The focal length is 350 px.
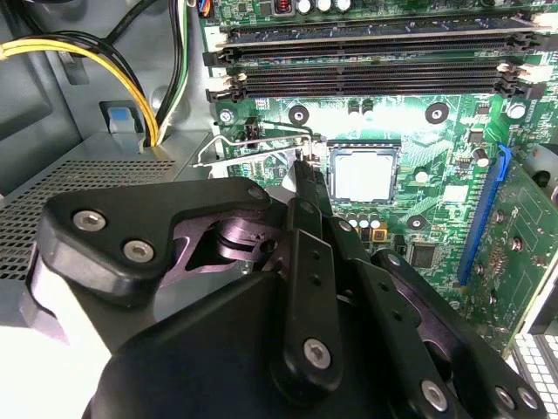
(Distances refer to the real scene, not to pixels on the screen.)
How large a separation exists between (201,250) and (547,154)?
159 mm

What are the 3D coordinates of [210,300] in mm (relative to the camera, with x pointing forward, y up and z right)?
(74, -20, -15)

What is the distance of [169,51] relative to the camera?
19.8 centimetres

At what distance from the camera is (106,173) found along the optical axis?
0.190 meters

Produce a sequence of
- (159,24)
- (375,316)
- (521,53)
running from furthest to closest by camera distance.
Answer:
(159,24)
(521,53)
(375,316)

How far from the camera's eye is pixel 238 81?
183 mm

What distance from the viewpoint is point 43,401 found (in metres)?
0.140

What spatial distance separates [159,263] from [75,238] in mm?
17

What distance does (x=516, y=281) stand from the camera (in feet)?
0.556

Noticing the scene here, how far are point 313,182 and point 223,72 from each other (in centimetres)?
8.0

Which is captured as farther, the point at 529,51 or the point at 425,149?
the point at 425,149

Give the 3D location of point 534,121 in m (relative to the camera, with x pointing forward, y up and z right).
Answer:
(0.179, 0.045, 0.135)

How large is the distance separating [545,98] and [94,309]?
214mm

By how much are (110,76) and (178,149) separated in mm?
67

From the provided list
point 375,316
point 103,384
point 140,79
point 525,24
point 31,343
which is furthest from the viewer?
point 140,79

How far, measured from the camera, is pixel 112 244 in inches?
2.73

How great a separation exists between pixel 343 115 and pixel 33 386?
0.620 feet

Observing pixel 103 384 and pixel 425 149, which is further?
pixel 425 149

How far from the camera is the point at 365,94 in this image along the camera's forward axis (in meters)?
0.183

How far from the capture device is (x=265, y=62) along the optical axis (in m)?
0.185

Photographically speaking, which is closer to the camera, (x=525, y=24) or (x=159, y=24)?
(x=525, y=24)

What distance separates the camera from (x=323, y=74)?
7.11 inches

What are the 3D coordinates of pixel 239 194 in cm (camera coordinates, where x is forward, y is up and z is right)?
(11.0, 0.4, -1.2)
